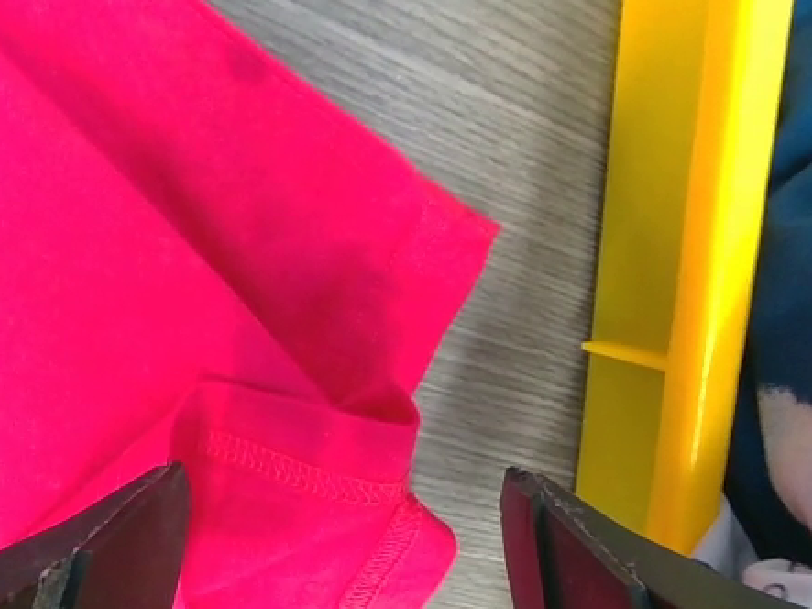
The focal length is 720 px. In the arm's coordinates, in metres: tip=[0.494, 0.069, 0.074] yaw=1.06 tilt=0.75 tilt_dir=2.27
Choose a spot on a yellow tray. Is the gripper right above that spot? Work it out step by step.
Yellow tray: pixel (706, 26)
Going straight down, the gripper lands at: (316, 459)
Error right in the image: about 0.088 m
Error up in the image: about 0.101 m
Image right, in the arm's axes = (cos(yaw), sin(yaw)) = (cos(1.06), sin(1.06)) = (0.489, 0.872)
Image up, in the arm's axes = (-sin(yaw), cos(yaw)) = (-0.872, 0.489)
Move = error right * image right + error up * image up = 0.088 * (0.489, 0.872) + 0.101 * (-0.872, 0.489) = (-0.045, 0.126) m
Goal = tip + move = (0.494, 0.069) + (-0.045, 0.126) = (0.449, 0.195) m
Length of the move = sqrt((-0.045)^2 + 0.126^2) = 0.134 m
Lined up (within 0.02 m)? 0.134 >= 0.02, so no
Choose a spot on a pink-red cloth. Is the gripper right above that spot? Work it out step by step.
Pink-red cloth: pixel (87, 248)
Going straight down, the gripper lands at: (316, 459)
Error right in the image: about -0.050 m
Error up in the image: about 0.050 m
Image right, in the arm's axes = (cos(yaw), sin(yaw)) = (cos(1.06), sin(1.06)) = (0.489, 0.872)
Image up, in the arm's axes = (-sin(yaw), cos(yaw)) = (-0.872, 0.489)
Move = error right * image right + error up * image up = -0.050 * (0.489, 0.872) + 0.050 * (-0.872, 0.489) = (-0.068, -0.019) m
Goal = tip + move = (0.494, 0.069) + (-0.068, -0.019) = (0.426, 0.050) m
Length of the move = sqrt((-0.068)^2 + (-0.019)^2) = 0.071 m
Lined up (within 0.02 m)? 0.071 >= 0.02, so no
